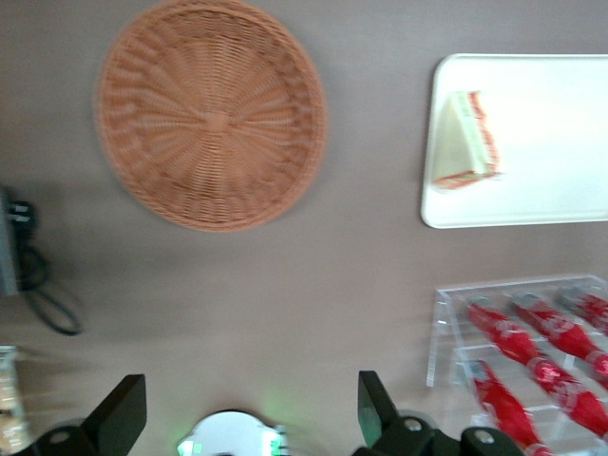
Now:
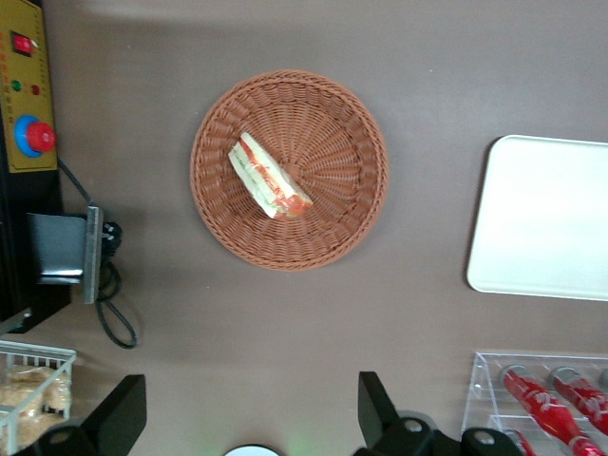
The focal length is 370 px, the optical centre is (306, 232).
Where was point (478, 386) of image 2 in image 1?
[441, 322]
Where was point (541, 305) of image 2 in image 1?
[498, 234]
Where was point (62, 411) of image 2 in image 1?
[10, 411]
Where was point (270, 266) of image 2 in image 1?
[211, 228]
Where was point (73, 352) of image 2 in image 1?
[11, 348]
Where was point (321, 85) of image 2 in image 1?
[235, 11]
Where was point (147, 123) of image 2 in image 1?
[37, 78]
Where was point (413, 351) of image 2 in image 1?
[375, 297]
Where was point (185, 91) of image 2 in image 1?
[76, 34]
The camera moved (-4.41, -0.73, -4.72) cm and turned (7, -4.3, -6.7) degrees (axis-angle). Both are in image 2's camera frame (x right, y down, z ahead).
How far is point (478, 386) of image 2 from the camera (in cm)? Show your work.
In image 1: (441, 322)
Lens distortion: small
With the camera's turn undone = (441, 322) rotated by (-7, 4.3, 6.7) degrees = (465, 393)
Disparity in x = 465 - 478 = -13 px
Pixels from centre = 465 - 306 = 159 px
Depth = (focal length * move right - pixels from centre * move ahead) / disparity = (370 * (-4.41) - 159 * (-4.72)) / (-13) = (-1631.7 - (-750.48)) / (-13) = -881.22 / (-13) = 67.8 cm
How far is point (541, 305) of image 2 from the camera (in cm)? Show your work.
In image 1: (498, 234)
Lens distortion: small
With the camera's turn undone = (498, 234) rotated by (-7, 4.3, 6.7) degrees = (533, 306)
Disparity in x = 533 - 541 = -8 px, too small to triangulate
Depth ≈ 65.4 cm
